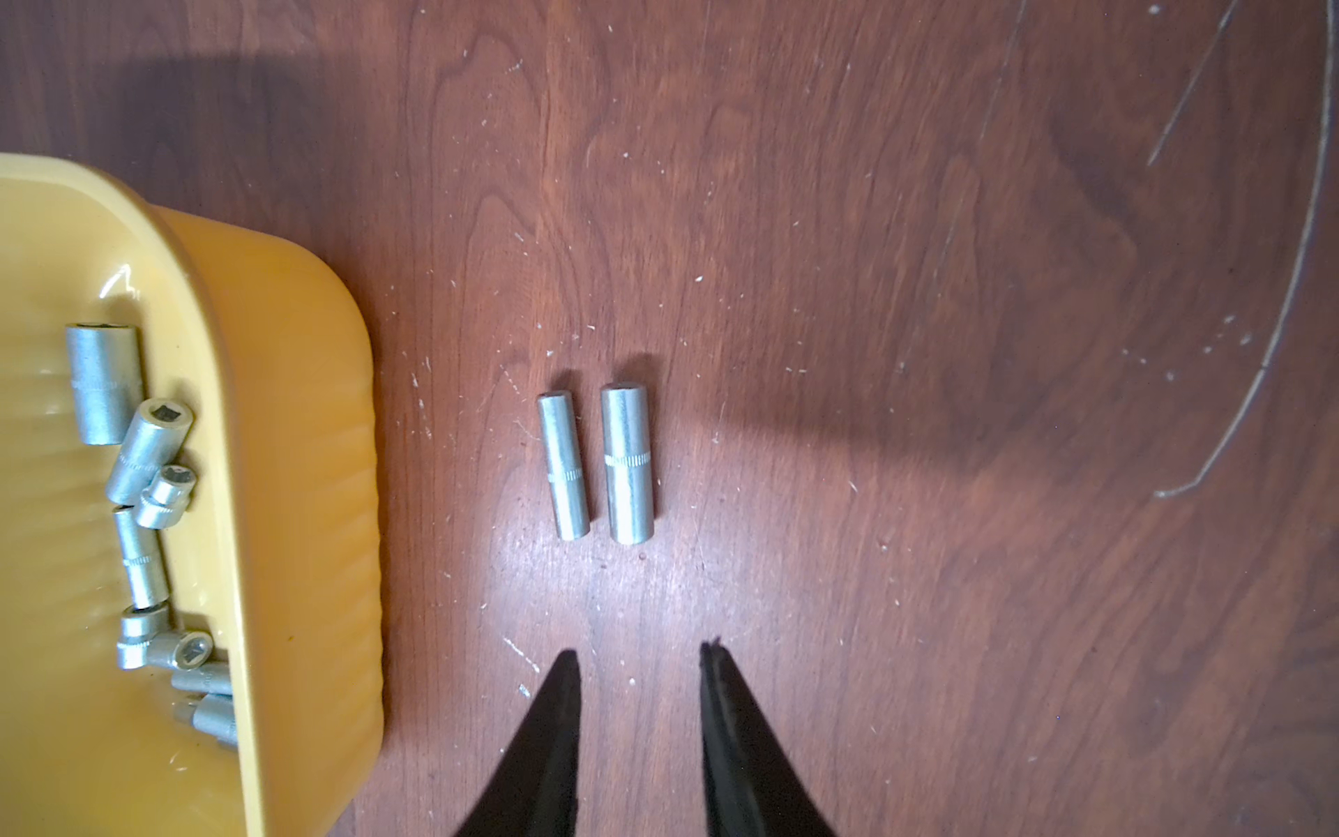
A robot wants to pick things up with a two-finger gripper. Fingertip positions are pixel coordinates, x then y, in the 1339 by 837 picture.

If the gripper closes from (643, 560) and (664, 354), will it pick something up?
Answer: Yes

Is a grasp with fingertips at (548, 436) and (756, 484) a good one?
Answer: No

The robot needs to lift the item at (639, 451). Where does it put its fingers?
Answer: [[618, 356], [652, 553]]

